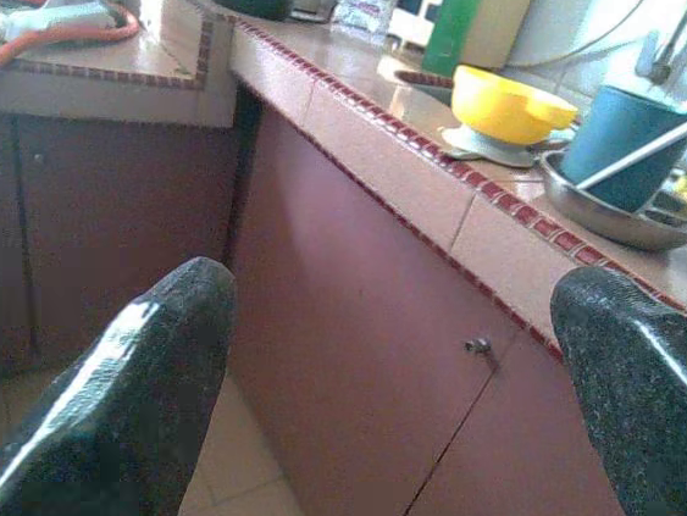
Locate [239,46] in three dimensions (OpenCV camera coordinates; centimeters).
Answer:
(-15.9, -32.3, 76.1)

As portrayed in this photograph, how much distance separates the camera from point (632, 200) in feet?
1.24

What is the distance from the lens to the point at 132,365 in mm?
63

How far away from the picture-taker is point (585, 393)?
88 mm

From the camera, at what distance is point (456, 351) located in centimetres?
52.9

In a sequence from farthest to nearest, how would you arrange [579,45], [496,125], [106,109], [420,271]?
[579,45] → [106,109] → [420,271] → [496,125]

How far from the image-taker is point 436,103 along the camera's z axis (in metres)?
0.63

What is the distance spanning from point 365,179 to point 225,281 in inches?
17.83

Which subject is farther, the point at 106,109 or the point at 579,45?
the point at 579,45

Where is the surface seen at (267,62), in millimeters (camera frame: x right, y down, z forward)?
(-105, -271, 691)

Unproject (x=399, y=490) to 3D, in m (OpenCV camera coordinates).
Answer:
(0.074, 0.309, 0.653)

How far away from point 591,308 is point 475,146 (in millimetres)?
407

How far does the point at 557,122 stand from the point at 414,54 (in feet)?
2.04

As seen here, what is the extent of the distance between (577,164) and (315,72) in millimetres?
344

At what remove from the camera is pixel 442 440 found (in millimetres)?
569

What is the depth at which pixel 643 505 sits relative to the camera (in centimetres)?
7.1

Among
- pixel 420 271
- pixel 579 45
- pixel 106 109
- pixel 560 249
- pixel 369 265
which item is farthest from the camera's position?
pixel 579 45

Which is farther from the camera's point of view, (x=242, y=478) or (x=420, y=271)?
(x=242, y=478)

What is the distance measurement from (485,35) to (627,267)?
0.71 metres

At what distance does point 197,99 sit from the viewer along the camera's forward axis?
0.81 m

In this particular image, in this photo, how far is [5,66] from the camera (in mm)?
654

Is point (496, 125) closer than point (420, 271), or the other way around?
point (496, 125)
